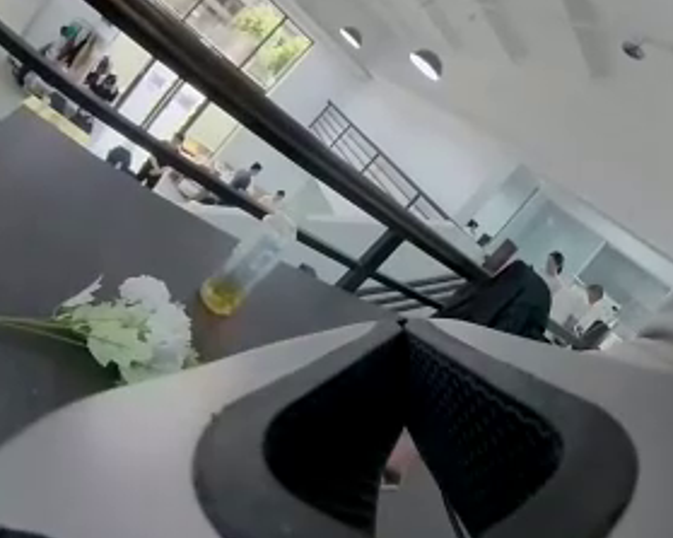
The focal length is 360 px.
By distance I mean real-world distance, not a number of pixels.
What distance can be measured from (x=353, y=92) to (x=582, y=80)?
4.857m

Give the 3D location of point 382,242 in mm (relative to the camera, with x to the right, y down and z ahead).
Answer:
(140, -79, 1139)

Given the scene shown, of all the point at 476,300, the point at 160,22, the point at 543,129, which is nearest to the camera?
the point at 160,22

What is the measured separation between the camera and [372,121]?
6.580 m

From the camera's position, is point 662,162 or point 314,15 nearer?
point 662,162

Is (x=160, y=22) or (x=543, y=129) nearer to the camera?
(x=160, y=22)

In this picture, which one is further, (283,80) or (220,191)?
(283,80)

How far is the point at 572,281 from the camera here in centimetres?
470.4

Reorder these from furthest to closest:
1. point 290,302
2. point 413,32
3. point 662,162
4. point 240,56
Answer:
point 240,56 > point 413,32 > point 662,162 > point 290,302

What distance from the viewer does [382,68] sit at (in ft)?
21.421

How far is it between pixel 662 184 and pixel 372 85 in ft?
18.883

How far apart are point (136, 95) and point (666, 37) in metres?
8.630

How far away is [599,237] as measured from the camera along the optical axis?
14.788 feet

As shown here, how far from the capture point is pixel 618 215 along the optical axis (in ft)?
10.605

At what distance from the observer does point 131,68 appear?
6092 millimetres

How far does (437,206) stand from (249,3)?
18.000 feet

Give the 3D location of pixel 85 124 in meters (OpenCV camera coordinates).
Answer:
(-4.035, -1.955, 5.026)

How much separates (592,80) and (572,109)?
0.498 metres

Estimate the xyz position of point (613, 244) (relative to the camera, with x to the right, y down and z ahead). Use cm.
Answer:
(378.7, -9.4, 425.8)

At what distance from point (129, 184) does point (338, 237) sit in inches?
93.53

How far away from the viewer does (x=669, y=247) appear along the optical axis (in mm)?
2764

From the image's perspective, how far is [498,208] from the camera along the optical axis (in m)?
5.280

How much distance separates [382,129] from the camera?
6.350m
